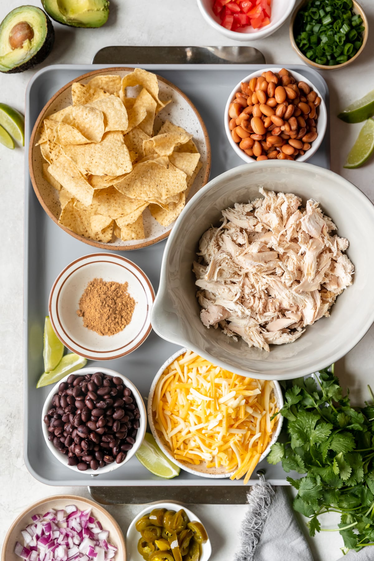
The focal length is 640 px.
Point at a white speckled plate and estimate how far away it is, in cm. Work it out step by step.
Pixel: (170, 113)
Opposite edges: (35, 190), (203, 123)
Size in the image = √((203 − 35)² + (190 − 123)²) = 181 px
Real size ≈ 19.4 cm
Depth = focal length × real size ÷ size in the image = 640 × 19.4 ÷ 181 = 68.6 cm
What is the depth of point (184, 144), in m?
0.678
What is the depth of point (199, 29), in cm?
72.6
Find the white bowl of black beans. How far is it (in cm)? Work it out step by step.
Pixel: (94, 420)
Opposite edges: (76, 471), (112, 370)
Size in the image = √((112 − 76)² + (471 − 370)²) = 107 px
Real size ≈ 11.1 cm
Depth = focal length × real size ÷ size in the image = 640 × 11.1 ÷ 107 = 66.4 cm
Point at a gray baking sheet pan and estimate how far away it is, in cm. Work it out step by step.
Pixel: (148, 258)
Opposite edges: (67, 484), (168, 67)
Size in the image = √((168 − 67)² + (484 − 67)²) = 429 px
Real size ≈ 47.6 cm
Depth = focal length × real size ÷ size in the image = 640 × 47.6 ÷ 429 = 71.0 cm
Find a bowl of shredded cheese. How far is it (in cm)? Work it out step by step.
Pixel: (213, 417)
Opposite edges: (151, 386), (270, 446)
Size in the image = √((270 − 151)² + (446 − 386)²) = 133 px
Real size ≈ 14.3 cm
Depth = focal length × real size ÷ size in the image = 640 × 14.3 ÷ 133 = 68.8 cm
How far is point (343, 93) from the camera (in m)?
0.727
